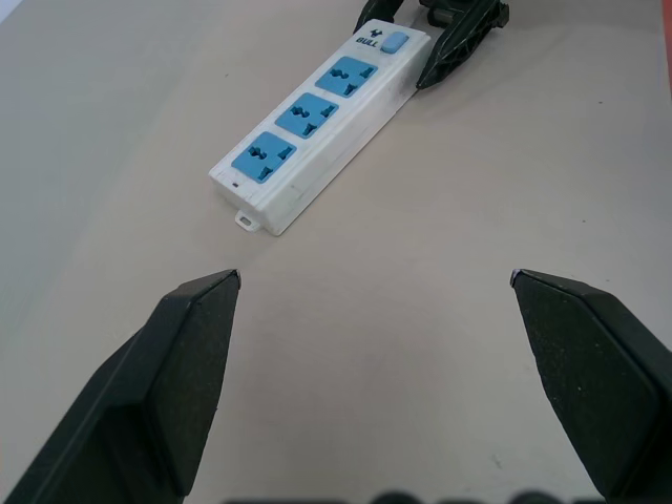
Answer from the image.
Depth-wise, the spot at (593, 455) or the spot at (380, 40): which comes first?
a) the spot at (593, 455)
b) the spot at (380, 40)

a) the spot at (593, 455)

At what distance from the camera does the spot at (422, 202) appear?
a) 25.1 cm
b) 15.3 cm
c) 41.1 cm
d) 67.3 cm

a) 25.1 cm

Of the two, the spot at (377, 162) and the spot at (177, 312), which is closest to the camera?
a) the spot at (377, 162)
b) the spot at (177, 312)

b) the spot at (177, 312)

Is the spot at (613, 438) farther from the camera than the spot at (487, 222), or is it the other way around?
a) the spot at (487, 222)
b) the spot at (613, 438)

a) the spot at (487, 222)

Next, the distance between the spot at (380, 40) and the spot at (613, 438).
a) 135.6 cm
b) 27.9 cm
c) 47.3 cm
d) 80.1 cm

b) 27.9 cm

